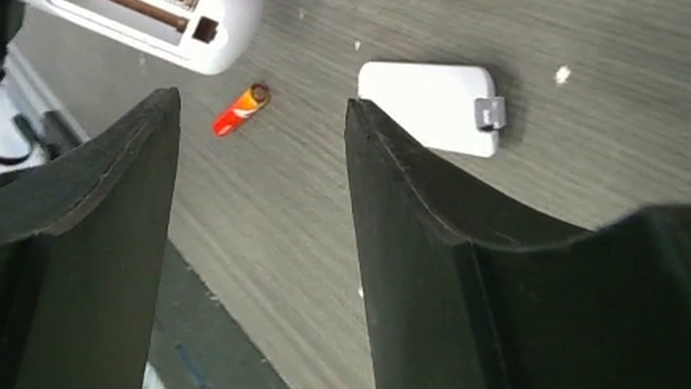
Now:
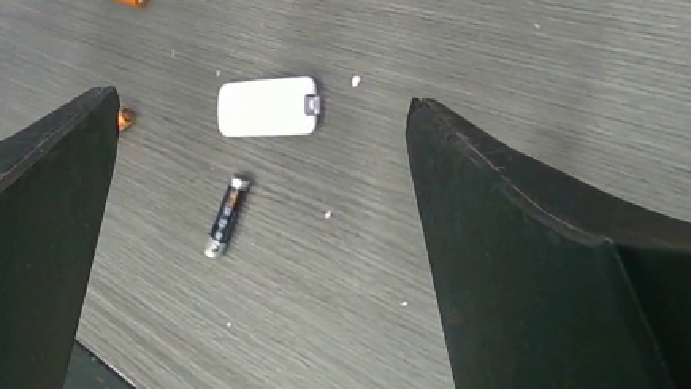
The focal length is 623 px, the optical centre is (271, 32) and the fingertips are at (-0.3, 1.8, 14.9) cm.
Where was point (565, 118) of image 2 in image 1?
out of view
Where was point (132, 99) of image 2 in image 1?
[263, 70]
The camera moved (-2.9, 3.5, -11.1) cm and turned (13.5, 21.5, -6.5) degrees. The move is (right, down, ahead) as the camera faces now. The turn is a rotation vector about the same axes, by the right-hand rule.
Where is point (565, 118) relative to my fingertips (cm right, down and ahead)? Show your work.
Match in image 1: out of view, so can't triangulate
Depth by eye ≈ 23.5 cm
Right of the camera = (x − centre x) × depth ÷ focal length = (565 − 271) × 23.5 ÷ 623 = 11.1 cm
Down from the camera = (y − centre y) × depth ÷ focal length = (118 − 32) × 23.5 ÷ 623 = 3.2 cm
From the fingertips = (right, down, depth) − fingertips = (11.1, 3.2, 23.5) − (-0.3, 1.8, 14.9) = (11.4, 1.4, 8.6) cm
Between the fingers? no
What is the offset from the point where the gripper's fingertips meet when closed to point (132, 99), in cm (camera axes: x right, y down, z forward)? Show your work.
Match in image 1: (263, 70)
Lens distortion: small
Without the rotation = (263, 70) rotated by (-13.5, -21.5, 6.5) degrees = (-5, 218)
Disparity in x = -5 − 132 = -137 px
Pixels from centre = -5 − 271 = -276 px
Depth = (focal length × move right − pixels from centre × move ahead) ÷ disparity = (623 × (-2.9) − (-276) × (-11.1)) ÷ (-137) = (-1806.7 − 3063.6) ÷ (-137) = -4870.3 ÷ (-137) = 35.5 cm
Right of the camera = (x − centre x) × depth ÷ focal length = (132 − 271) × 35.5 ÷ 623 = -7.9 cm
Down from the camera = (y − centre y) × depth ÷ focal length = (99 − 32) × 35.5 ÷ 623 = 3.8 cm
From the fingertips = (right, down, depth) − fingertips = (-7.9, 3.8, 35.5) − (-0.3, 1.8, 14.9) = (-7.6, 2.0, 20.6) cm
Between the fingers? no
